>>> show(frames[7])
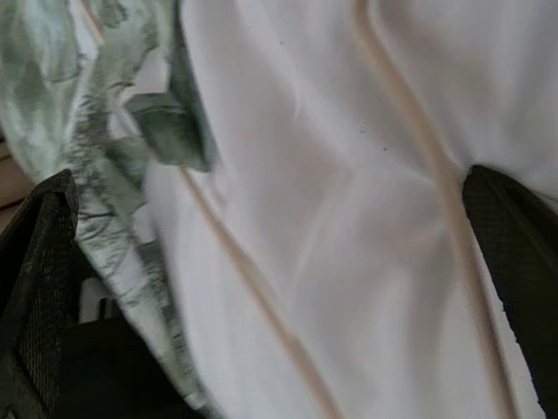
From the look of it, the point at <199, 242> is 23 centimeters from the camera.
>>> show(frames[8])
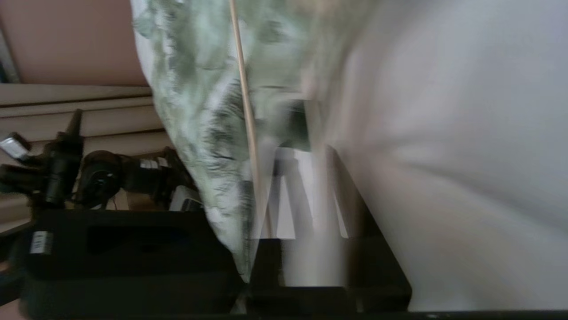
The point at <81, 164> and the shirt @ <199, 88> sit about 50 centimeters from each other.
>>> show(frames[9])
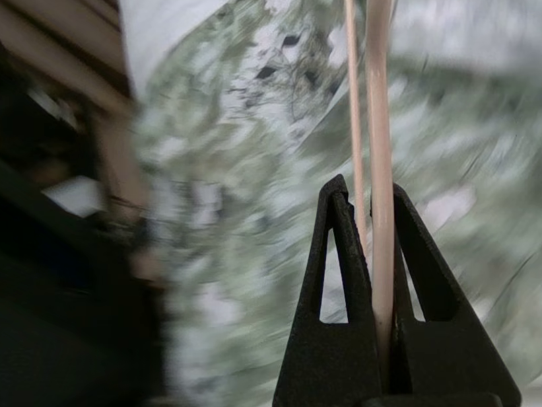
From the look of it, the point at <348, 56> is 37 centimeters from the camera.
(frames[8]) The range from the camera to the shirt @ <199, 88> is 30 centimeters.
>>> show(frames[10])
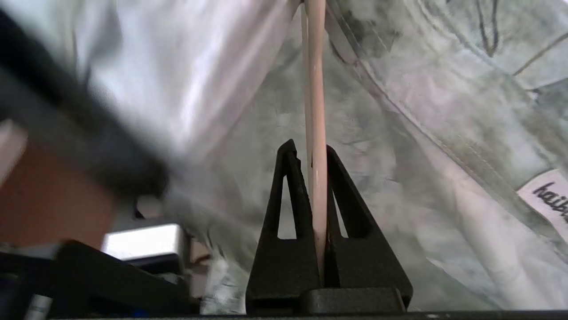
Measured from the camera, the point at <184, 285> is 46 centimeters away.
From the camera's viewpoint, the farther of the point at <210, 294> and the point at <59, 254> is the point at <210, 294>.
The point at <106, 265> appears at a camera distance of 29 centimeters.
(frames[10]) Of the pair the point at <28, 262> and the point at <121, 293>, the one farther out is the point at <121, 293>.
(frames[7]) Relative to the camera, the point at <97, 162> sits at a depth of 24 centimeters.
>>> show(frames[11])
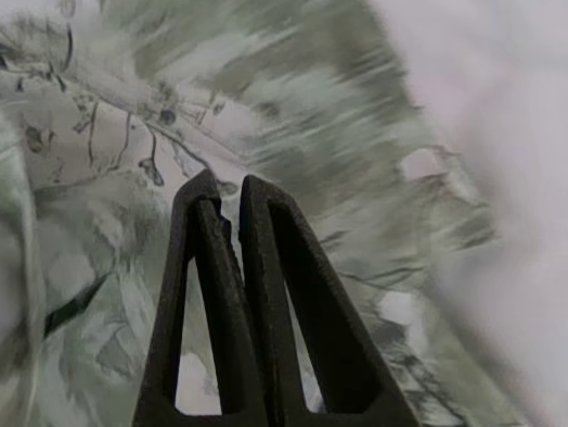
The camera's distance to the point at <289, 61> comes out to 27 centimeters.
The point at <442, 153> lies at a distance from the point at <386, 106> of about 3 centimeters.
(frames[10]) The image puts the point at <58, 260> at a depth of 25 centimeters.
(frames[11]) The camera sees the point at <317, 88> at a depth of 27 centimeters.
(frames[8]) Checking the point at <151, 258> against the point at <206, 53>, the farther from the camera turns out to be the point at <151, 258>.
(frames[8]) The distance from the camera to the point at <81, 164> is 63 centimeters.
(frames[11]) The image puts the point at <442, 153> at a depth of 27 centimeters.
